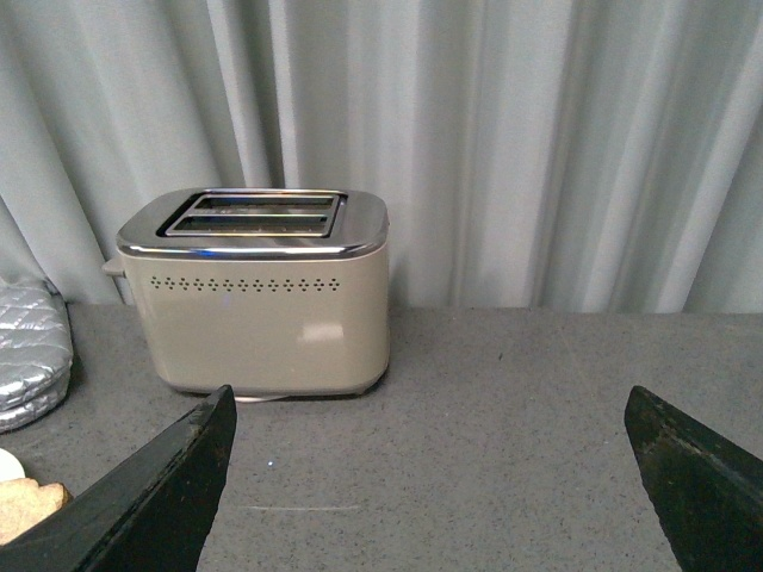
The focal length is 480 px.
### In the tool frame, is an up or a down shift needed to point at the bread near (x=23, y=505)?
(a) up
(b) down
(b)

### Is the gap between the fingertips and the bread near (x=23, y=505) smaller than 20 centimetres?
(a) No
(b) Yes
(a)

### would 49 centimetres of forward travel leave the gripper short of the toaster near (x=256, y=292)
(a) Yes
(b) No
(b)

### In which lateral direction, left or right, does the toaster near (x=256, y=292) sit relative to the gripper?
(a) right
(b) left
(b)

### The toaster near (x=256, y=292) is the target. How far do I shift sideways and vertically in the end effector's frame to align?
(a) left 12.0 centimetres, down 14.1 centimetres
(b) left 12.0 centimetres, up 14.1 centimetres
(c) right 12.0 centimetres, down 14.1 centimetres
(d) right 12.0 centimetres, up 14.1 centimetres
(a)

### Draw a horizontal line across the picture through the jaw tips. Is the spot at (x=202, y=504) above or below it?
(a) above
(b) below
(b)

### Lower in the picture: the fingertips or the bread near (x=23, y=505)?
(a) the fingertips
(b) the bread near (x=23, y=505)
(b)

